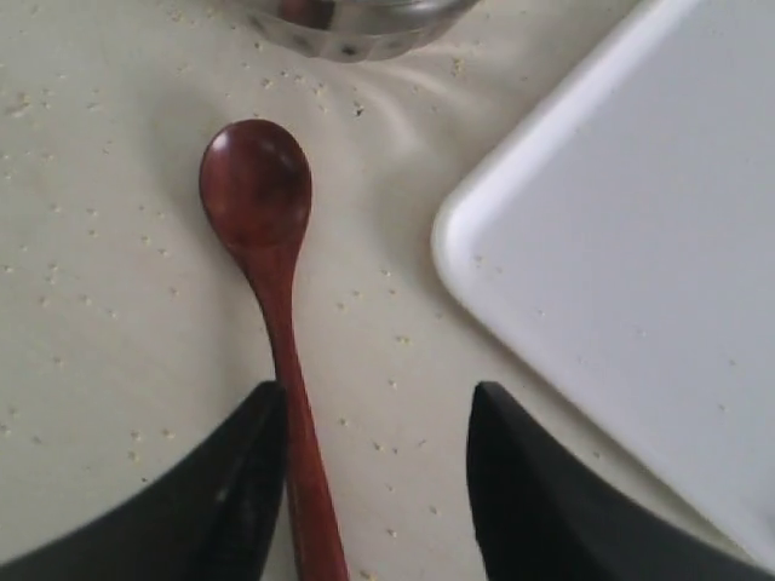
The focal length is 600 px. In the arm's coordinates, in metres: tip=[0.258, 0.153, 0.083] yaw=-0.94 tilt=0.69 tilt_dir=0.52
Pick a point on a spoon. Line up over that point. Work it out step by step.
Spoon: pixel (254, 172)
Spot straight below the gripper: (351, 443)
Offset right in the picture ≈ -0.040 m
Offset up in the picture ≈ 0.097 m
Picture right, in the arm's axes = (cos(yaw), sin(yaw)) = (cos(-0.94), sin(-0.94)) = (0.590, -0.808)
Picture up, in the arm's axes = (-sin(yaw), cos(yaw)) = (0.808, 0.590)
Move = offset right × picture right + offset up × picture up = -0.040 × (0.590, -0.808) + 0.097 × (0.808, 0.590) = (0.055, 0.090) m
Target = tip + move = (0.258, 0.153) + (0.055, 0.090) = (0.313, 0.243) m
Distance to move = √(0.055² + 0.090²) = 0.105 m
Lined up already (within 0.02 m)? 0.105 ≥ 0.02, so no
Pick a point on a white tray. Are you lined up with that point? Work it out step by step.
White tray: pixel (607, 241)
Spot straight below the gripper: (351, 443)
Offset right in the picture ≈ 0.105 m
Offset up in the picture ≈ 0.084 m
Picture right, in the arm's axes = (cos(yaw), sin(yaw)) = (cos(-0.94), sin(-0.94)) = (0.590, -0.808)
Picture up, in the arm's axes = (-sin(yaw), cos(yaw)) = (0.808, 0.590)
Move = offset right × picture right + offset up × picture up = 0.105 × (0.590, -0.808) + 0.084 × (0.808, 0.590) = (0.130, -0.035) m
Target = tip + move = (0.258, 0.153) + (0.130, -0.035) = (0.388, 0.118) m
Distance to move = √(0.130² + (-0.035)²) = 0.135 m
Lined up (within 0.02 m)? 0.135 ≥ 0.02, so no
